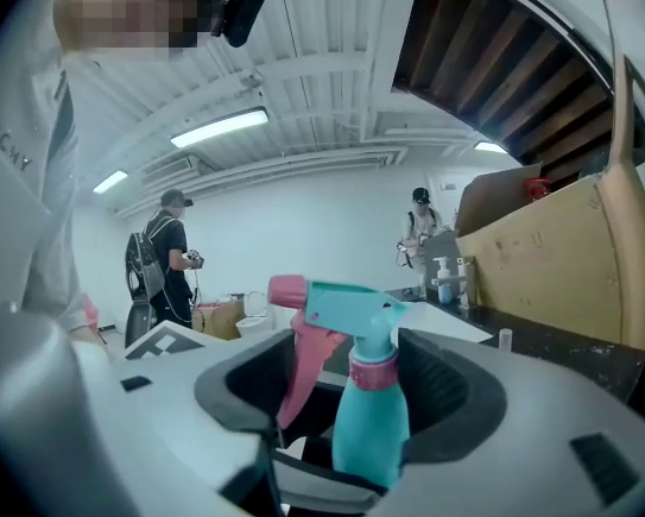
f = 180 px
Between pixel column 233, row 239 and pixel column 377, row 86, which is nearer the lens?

pixel column 377, row 86

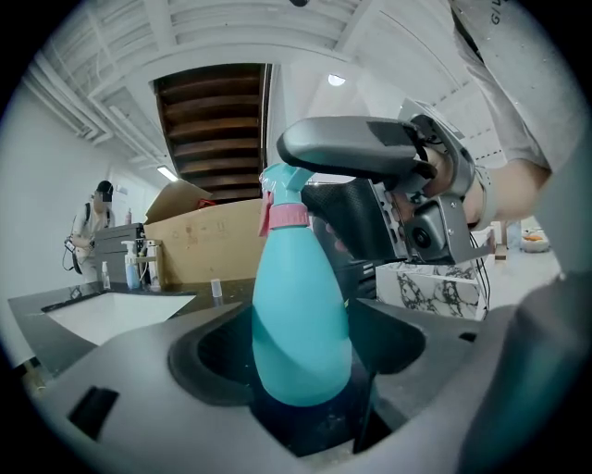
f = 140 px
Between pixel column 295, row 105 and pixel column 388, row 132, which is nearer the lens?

pixel column 388, row 132

